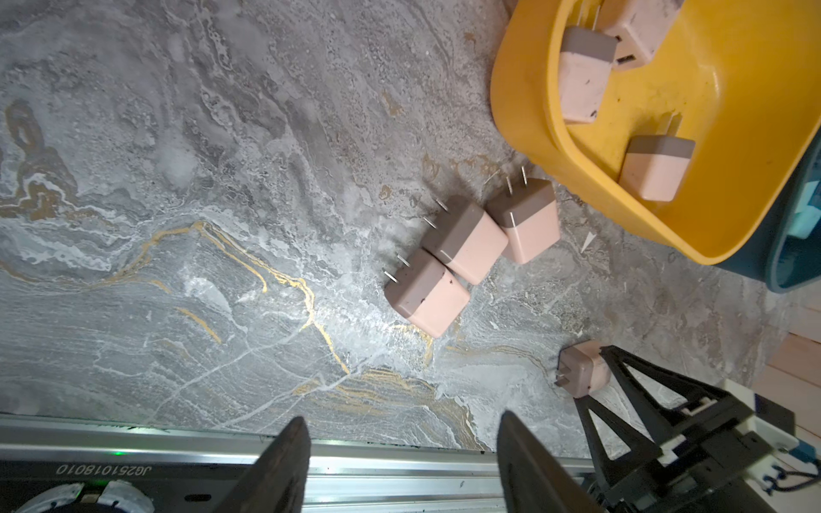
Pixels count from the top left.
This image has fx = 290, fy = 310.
Give the along-axis distance from the fingertip plane to the yellow tub at (733, 70). Roughly is fine. Use a full sentence. Answer: Measured along the approach axis, the fingertips are short of the yellow tub at (733, 70) by 21 centimeters.
How far left or right of the fingertips is the yellow tub at (733, 70)? Roughly is fine. Use a full sentence. Answer: The side-to-side move that centers the gripper on the yellow tub at (733, 70) is 27 centimeters to the right.
you need to point at the yellow tub at (733, 70) - up or down in your camera picture? Use a full sentence. Answer: For pointing at the yellow tub at (733, 70), the required shift in the wrist image is up.
